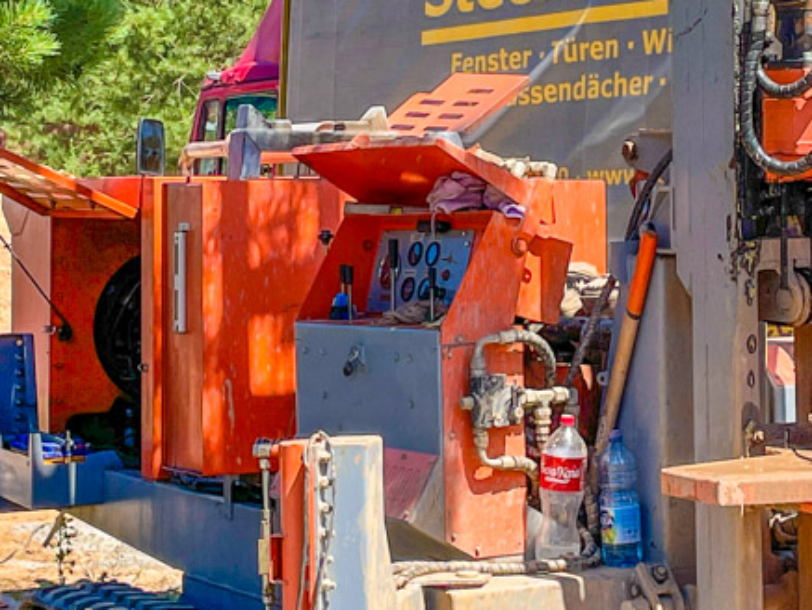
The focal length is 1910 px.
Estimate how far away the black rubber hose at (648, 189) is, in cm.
553.5
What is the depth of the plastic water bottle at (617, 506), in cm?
560.2
